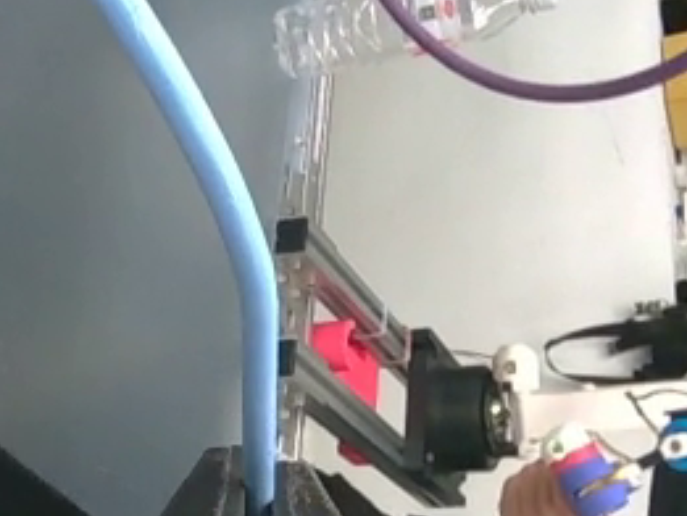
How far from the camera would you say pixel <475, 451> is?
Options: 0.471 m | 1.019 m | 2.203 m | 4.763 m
1.019 m
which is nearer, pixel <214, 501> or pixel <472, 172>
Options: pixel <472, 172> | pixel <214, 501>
pixel <214, 501>
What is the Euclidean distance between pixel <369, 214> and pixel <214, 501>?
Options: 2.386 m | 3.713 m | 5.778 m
2.386 m
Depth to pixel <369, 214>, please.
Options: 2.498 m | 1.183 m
2.498 m
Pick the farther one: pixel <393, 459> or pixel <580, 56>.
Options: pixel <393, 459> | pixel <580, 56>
pixel <580, 56>
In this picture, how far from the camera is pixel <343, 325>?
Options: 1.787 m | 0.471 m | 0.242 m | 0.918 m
0.918 m
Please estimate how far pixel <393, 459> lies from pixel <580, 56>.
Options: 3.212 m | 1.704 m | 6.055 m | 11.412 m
1.704 m
